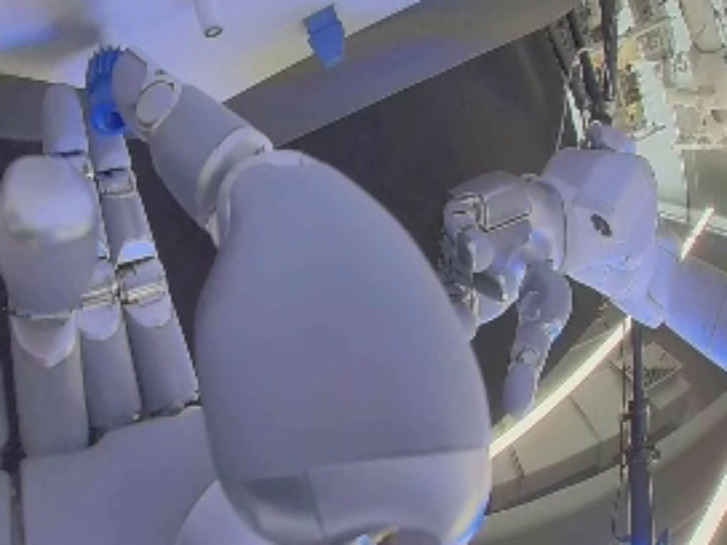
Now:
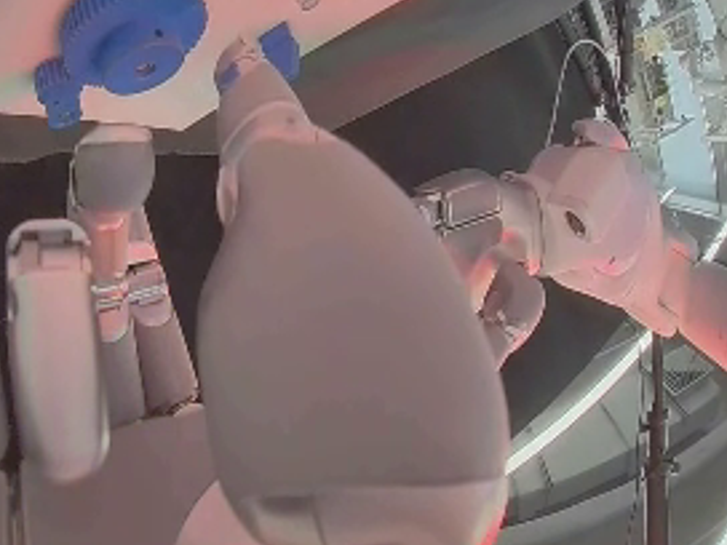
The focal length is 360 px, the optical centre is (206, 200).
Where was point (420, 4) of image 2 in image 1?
[446, 1]
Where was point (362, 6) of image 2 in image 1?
out of view
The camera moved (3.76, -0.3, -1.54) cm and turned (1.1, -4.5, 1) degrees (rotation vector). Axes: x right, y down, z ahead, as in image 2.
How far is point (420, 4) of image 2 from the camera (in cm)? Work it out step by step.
Same point in image 1: (446, 1)
Lens distortion: too large to triangulate
Depth by eye ≈ 22.5 cm
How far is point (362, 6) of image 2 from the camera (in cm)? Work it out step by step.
Same point in image 1: out of view, so can't triangulate
Depth by eye ≈ 20.5 cm
